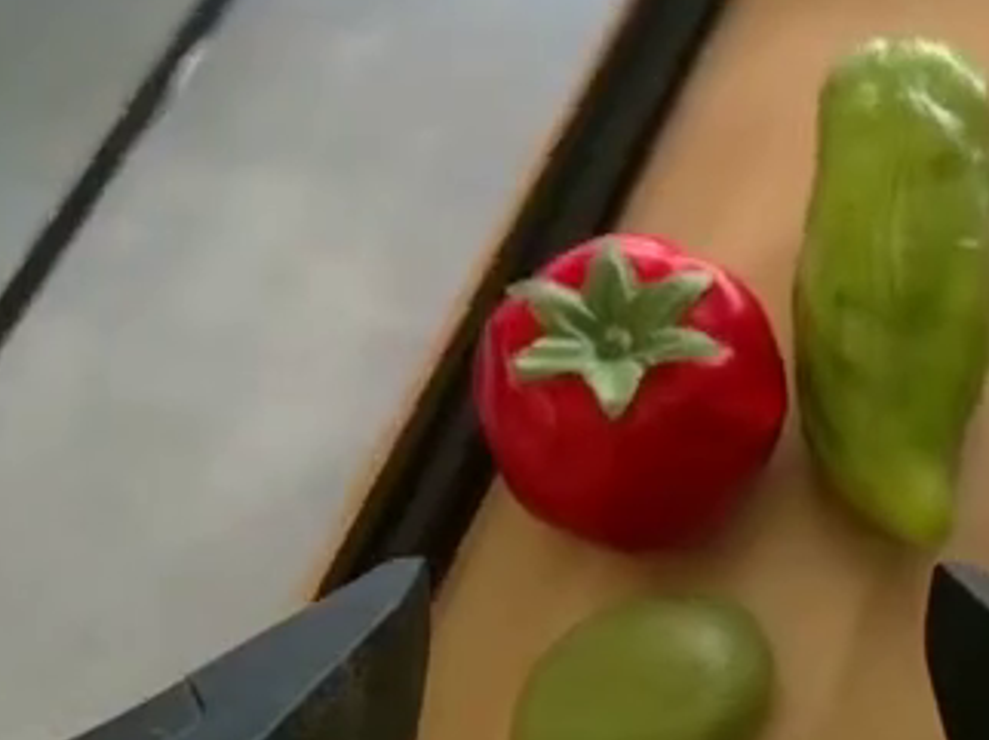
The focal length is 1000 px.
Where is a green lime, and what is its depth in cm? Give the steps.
Location: (646, 692)
Edges: (517, 713), (766, 713)
Apparent size = 766 − 517 = 249 px
True size ≈ 5.0 cm
Distance = focal length × true size / apparent size = 1000 × 5.0 / 249 = 20.1 cm
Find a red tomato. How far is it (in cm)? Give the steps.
Location: (628, 370)
Edges: (488, 322), (763, 460)
Apparent size = √((763 − 488)² + (460 − 322)²) = 308 px
True size ≈ 6.5 cm
Distance = focal length × true size / apparent size = 1000 × 6.5 / 308 = 21.1 cm
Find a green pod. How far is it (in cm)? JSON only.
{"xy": [901, 268], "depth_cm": 21.0}
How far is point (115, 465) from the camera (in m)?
1.336
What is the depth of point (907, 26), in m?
0.287
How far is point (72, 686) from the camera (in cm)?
122.3
